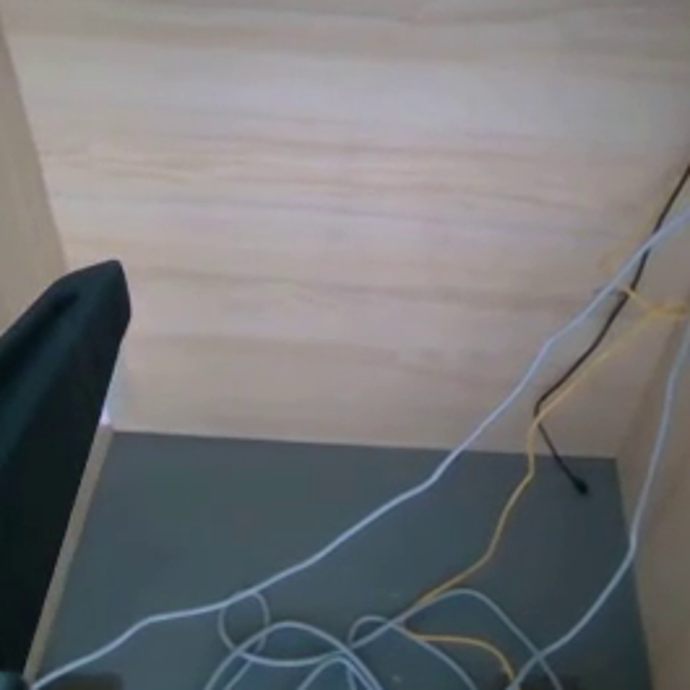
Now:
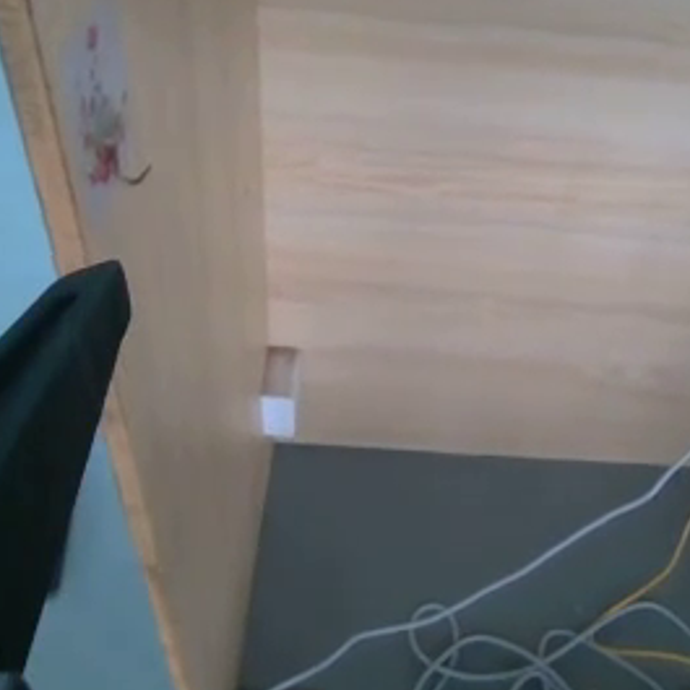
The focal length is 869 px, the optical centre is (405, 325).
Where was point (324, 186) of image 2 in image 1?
[99, 169]
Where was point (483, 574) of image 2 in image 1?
[303, 558]
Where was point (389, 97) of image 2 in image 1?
[140, 80]
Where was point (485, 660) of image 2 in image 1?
[292, 645]
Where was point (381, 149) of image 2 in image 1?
[145, 132]
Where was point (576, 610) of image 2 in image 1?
[392, 596]
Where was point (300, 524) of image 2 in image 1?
[129, 507]
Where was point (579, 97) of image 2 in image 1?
[326, 78]
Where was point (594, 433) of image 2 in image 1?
[429, 421]
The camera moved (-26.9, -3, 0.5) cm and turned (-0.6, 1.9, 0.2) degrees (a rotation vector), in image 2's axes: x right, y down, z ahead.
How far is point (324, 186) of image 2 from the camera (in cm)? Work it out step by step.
In image 1: (99, 169)
Lens distortion: small
Without the rotation = (99, 169) rotated by (0.6, -1.9, -0.2) degrees = (65, 159)
Shift in x = 65 - 324 = -259 px
Pixels from centre = 65 - 405 = -340 px
Depth = (focal length * move right - pixels from centre * move ahead) / shift = (869 * (-26.9) - (-340) * 0.5) / (-259) = (-23376.1 - (-170)) / (-259) = -23206.1 / (-259) = 89.6 cm
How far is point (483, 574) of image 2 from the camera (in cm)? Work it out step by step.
In image 1: (303, 558)
Lens distortion: small
Without the rotation = (303, 558) rotated by (0.6, -1.9, -0.2) degrees = (275, 550)
Shift in x = 275 - 483 = -208 px
Pixels from centre = 275 - 405 = -130 px
Depth = (focal length * move right - pixels from centre * move ahead) / shift = (869 * (-26.9) - (-130) * 0.5) / (-208) = (-23376.1 - (-65)) / (-208) = -23311.1 / (-208) = 112.1 cm
